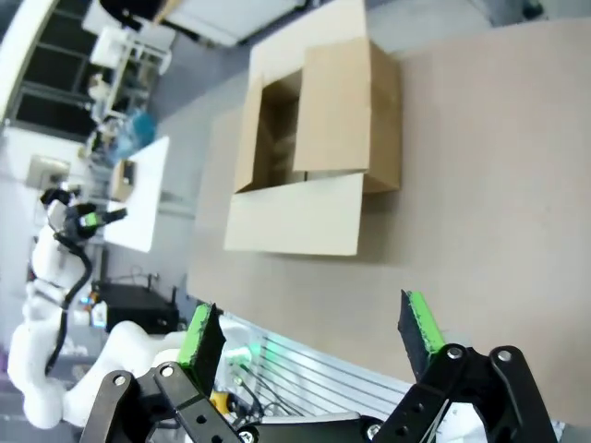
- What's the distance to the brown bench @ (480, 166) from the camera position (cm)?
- Roughly 45 centimetres.
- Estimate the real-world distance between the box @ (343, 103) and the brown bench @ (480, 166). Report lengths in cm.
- I'd say 23 centimetres.
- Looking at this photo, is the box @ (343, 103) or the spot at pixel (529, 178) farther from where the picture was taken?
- The box @ (343, 103) is further away.
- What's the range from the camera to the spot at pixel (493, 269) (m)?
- About 0.42 metres.
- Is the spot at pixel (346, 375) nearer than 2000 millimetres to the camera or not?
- Yes
